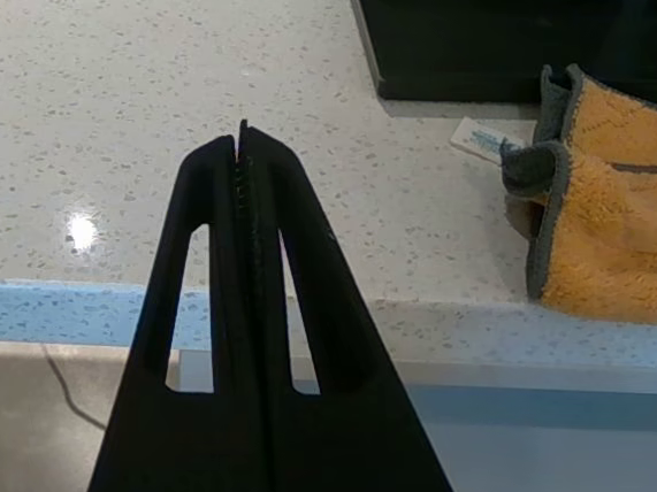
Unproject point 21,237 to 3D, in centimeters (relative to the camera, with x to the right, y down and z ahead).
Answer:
(-12.6, -0.3, 28.9)

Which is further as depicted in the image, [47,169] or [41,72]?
[41,72]

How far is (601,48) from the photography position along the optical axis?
0.437 metres

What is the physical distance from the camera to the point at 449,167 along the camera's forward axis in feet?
1.176

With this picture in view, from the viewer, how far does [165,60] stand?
0.375m

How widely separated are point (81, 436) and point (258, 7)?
91.2 centimetres

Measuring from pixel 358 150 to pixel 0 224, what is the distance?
166mm

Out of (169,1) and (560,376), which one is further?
(169,1)

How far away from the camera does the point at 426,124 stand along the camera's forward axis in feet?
1.233

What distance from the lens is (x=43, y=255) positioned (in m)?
0.285

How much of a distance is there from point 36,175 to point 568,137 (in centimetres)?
25.1

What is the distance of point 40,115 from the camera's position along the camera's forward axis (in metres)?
0.336

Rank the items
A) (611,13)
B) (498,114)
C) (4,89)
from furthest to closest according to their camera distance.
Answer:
(611,13)
(498,114)
(4,89)

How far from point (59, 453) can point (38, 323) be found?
92.4cm

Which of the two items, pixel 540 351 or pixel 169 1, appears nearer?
pixel 540 351

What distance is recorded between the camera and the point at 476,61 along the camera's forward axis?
40.8cm

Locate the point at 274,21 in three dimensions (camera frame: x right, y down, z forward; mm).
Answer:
(-30, -125, 411)

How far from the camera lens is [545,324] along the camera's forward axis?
322 mm

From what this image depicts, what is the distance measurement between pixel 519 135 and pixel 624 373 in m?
0.118

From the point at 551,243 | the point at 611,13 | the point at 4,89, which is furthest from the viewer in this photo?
the point at 611,13

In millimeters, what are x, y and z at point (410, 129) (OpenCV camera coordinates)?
(38, -57, 372)

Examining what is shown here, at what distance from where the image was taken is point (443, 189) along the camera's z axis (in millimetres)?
349
